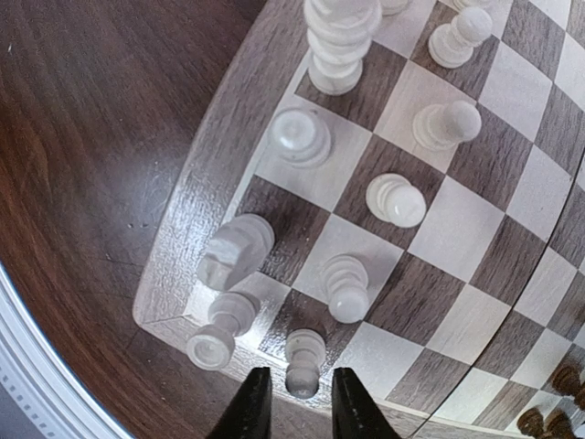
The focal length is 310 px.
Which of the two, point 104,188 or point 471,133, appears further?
point 104,188

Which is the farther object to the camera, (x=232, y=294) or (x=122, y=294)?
(x=122, y=294)

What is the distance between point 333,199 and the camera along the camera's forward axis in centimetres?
10.3

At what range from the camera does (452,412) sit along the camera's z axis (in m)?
0.114

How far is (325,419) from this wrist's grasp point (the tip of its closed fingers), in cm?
8.1

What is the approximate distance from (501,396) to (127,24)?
0.864 ft

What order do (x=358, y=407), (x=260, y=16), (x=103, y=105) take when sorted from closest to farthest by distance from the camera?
(x=358, y=407)
(x=260, y=16)
(x=103, y=105)

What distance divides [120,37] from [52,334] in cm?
18.8

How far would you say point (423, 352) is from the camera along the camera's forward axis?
110 millimetres

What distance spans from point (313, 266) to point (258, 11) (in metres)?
0.111

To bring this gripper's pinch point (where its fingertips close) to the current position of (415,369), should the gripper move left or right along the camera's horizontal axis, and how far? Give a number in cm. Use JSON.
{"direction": "right", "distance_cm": 4.7}

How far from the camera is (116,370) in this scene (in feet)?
0.498

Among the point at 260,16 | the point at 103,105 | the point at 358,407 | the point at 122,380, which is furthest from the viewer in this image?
the point at 122,380

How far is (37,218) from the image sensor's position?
13.9cm

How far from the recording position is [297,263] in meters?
0.107

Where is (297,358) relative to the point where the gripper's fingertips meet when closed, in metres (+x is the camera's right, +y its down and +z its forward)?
(-0.002, -0.008, 0.003)

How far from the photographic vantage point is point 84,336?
0.150m

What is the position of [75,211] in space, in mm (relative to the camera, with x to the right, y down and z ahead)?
(-118, -3, 137)

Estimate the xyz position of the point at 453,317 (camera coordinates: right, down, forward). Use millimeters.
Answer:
(61, 39, 107)

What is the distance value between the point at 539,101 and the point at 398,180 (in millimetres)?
75

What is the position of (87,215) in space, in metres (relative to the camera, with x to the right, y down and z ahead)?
(-0.109, -0.001, 0.136)

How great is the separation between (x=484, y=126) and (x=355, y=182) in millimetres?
54

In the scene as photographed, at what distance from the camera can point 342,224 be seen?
104 millimetres

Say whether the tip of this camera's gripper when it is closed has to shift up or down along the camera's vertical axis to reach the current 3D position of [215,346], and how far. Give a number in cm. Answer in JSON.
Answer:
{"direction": "up", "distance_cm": 1.8}

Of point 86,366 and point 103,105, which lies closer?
point 103,105

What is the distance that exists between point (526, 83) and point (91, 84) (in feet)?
0.653

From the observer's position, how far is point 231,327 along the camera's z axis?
0.318ft
